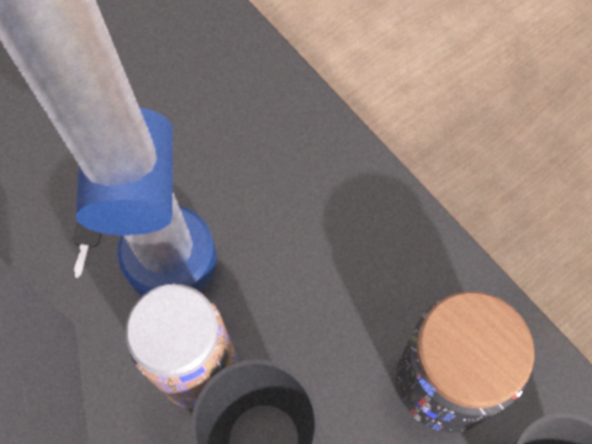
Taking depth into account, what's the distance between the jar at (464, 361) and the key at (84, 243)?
0.335 meters.

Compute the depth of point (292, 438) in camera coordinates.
0.591 meters.

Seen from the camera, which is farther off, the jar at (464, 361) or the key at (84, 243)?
The key.

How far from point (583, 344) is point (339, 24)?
0.881 meters.

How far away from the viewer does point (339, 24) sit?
1.772 meters.

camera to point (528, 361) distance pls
0.493 meters.

